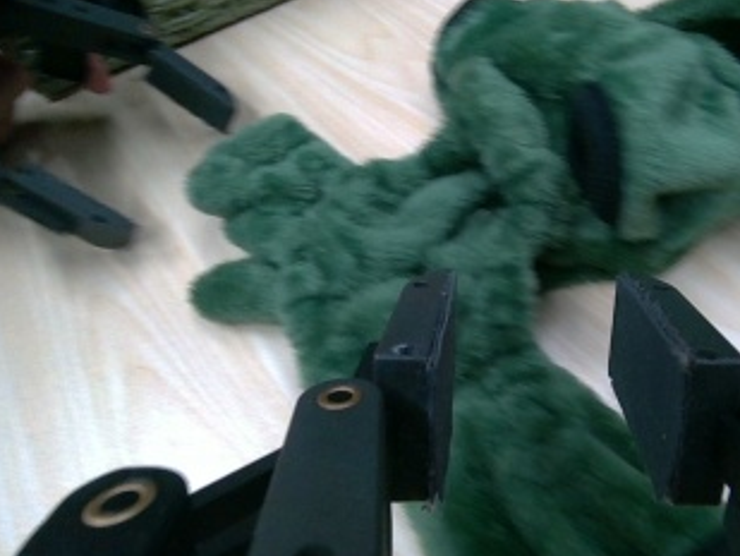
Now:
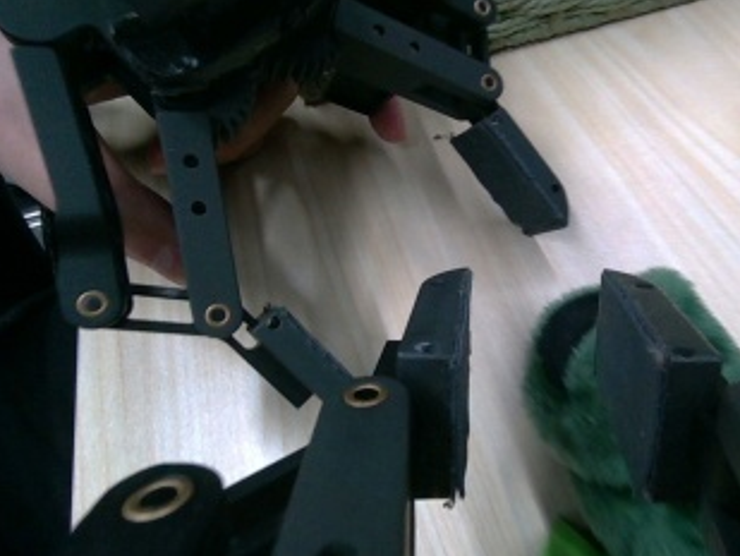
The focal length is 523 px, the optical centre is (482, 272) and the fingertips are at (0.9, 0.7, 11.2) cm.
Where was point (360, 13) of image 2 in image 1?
out of view
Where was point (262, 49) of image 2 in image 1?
out of view
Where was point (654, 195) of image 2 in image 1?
[306, 94]
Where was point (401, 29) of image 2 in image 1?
[70, 0]
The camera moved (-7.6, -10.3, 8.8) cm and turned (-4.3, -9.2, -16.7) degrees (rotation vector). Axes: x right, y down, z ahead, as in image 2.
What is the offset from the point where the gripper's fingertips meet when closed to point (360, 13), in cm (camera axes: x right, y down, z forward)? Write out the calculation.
In image 1: out of view, so can't triangulate
Estimated depth ≈ 13.2 cm
Right of the camera = (x - centre x) · depth / focal length = (360 - 482) · 13.2 / 523 = -3.1 cm
Down from the camera = (y - centre y) · depth / focal length = (13 - 272) · 13.2 / 523 = -6.5 cm
From the fingertips = (right, down, depth) - fingertips = (-3.1, -6.5, 13.2) - (0.9, 0.7, 11.2) = (-4.0, -7.2, 2.0) cm
If I closed now, would that point be between the fingertips? no
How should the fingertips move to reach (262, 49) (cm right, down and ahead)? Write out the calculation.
In image 1: out of view, so can't triangulate
Estimated depth ≈ 12.4 cm
Right of the camera = (x - centre x) · depth / focal length = (262 - 482) · 12.4 / 523 = -5.2 cm
Down from the camera = (y - centre y) · depth / focal length = (49 - 272) · 12.4 / 523 = -5.3 cm
From the fingertips = (right, down, depth) - fingertips = (-5.2, -5.3, 12.4) - (0.9, 0.7, 11.2) = (-6.1, -6.0, 1.2) cm
If I closed now, would that point be between the fingertips? no
